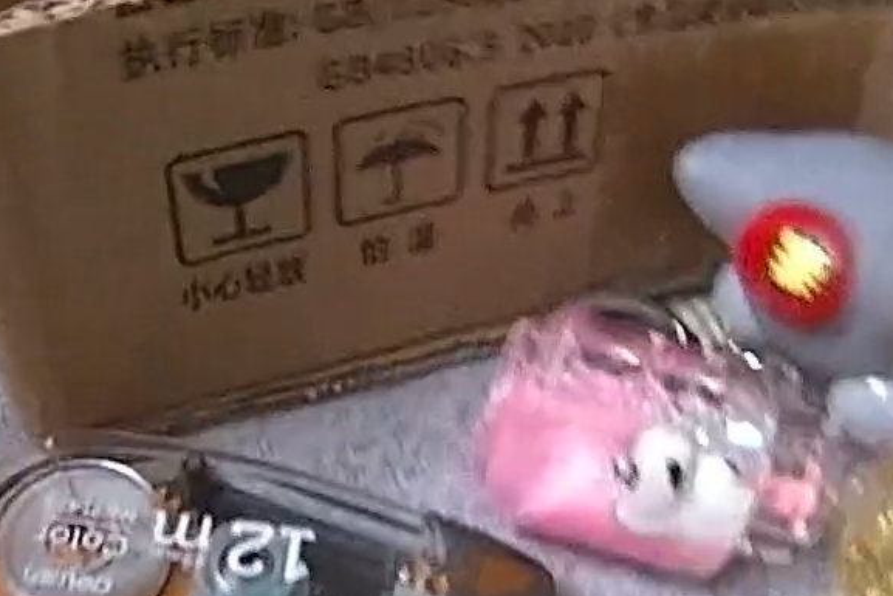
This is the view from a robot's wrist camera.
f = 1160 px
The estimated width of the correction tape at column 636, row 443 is 0.034 meters.
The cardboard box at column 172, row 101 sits 0.143 meters from the camera.
